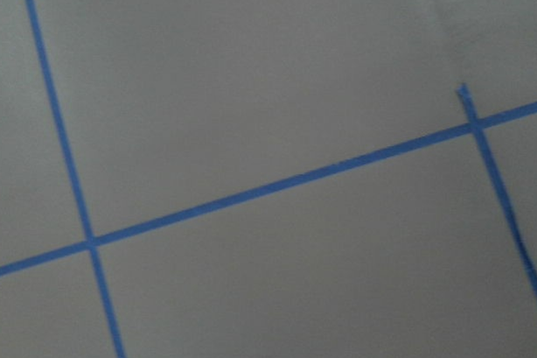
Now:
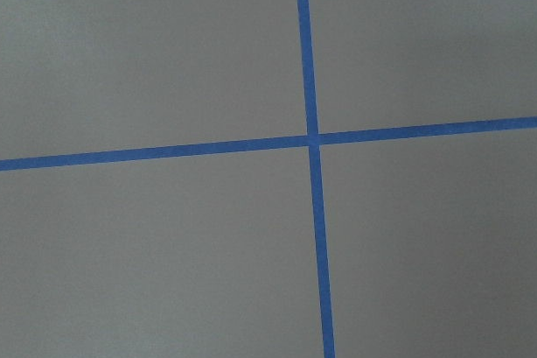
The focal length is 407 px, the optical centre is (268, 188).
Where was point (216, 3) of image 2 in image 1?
[3, 149]
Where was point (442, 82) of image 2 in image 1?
[185, 172]
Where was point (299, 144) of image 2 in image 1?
[82, 248]
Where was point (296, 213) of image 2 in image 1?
[90, 306]
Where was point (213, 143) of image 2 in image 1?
[17, 261]
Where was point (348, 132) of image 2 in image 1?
[118, 230]
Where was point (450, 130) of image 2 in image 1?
[200, 211]
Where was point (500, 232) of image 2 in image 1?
[261, 291]
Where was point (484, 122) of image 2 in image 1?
[226, 197]
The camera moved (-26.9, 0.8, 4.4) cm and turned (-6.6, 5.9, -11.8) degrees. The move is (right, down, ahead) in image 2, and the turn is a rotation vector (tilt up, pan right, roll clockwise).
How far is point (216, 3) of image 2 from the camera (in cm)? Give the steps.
Same point in image 1: (3, 149)
Lens distortion: small
Without the rotation = (3, 149) rotated by (6.6, -5.9, 11.8) degrees = (-49, 32)
Disparity in x = -49 − 216 = -265 px
Pixels from centre = -49 − 268 = -317 px
Depth = (focal length × move right − pixels from centre × move ahead) ÷ disparity = (407 × (-26.9) − (-317) × 4.4) ÷ (-265) = (-10948.3 − (-1394.8)) ÷ (-265) = -9553.5 ÷ (-265) = 36.1 cm
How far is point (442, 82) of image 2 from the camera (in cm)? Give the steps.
Same point in image 1: (185, 172)
Lens distortion: small
Without the rotation = (185, 172) rotated by (6.6, -5.9, 11.8) degrees = (149, 102)
Disparity in x = 149 − 442 = -293 px
Pixels from centre = 149 − 268 = -119 px
Depth = (focal length × move right − pixels from centre × move ahead) ÷ disparity = (407 × (-26.9) − (-119) × 4.4) ÷ (-293) = (-10948.3 − (-523.6)) ÷ (-293) = -10424.7 ÷ (-293) = 35.6 cm
